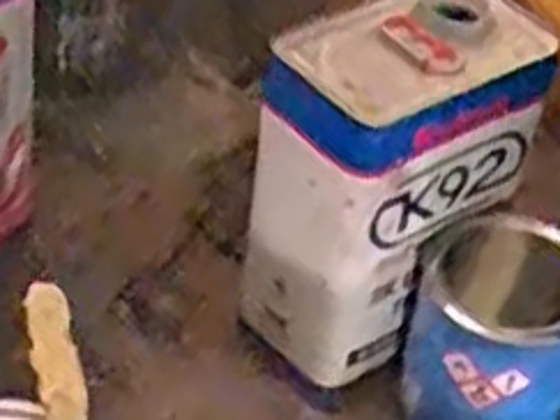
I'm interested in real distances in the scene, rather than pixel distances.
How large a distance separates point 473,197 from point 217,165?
0.242m

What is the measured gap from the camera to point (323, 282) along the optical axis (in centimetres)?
87.2

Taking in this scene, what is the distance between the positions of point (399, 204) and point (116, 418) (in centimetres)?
23.8

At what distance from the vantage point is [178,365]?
3.131ft

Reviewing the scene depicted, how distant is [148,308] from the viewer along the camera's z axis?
981 millimetres

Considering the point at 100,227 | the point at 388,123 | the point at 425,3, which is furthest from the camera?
the point at 100,227

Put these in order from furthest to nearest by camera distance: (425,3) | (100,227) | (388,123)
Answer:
(100,227) > (425,3) > (388,123)

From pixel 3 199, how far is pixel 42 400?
9.40 inches

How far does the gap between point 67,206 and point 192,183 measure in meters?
0.118

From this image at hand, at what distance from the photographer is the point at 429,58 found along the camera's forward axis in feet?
2.783

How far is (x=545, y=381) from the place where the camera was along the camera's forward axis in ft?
2.853

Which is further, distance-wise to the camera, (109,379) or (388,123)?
(109,379)

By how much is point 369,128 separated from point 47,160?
0.274 meters

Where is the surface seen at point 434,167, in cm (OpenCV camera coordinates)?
(9.3, -2.6, 84.1)

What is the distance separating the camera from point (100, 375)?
0.923 metres

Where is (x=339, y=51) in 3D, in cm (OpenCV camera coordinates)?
(3.6, -9.6, 83.8)

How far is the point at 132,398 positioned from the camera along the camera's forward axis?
0.923 metres

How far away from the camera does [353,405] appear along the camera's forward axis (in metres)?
0.938

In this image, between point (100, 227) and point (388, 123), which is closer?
point (388, 123)

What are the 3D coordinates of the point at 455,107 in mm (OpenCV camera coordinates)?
(102, -61, 815)

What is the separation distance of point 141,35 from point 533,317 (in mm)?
377

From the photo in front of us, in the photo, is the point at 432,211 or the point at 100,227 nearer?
the point at 432,211

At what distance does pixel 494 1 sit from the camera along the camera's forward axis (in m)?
0.874
